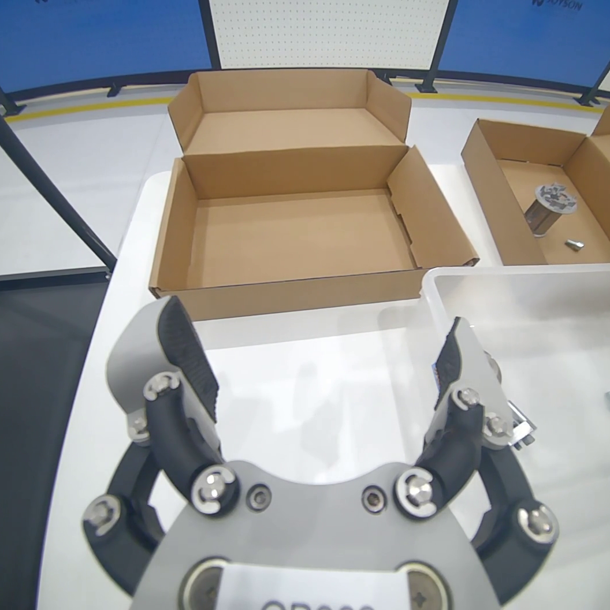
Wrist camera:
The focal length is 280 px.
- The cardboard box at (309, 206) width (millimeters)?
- 314 mm
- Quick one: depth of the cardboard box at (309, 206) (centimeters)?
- 40.5 cm
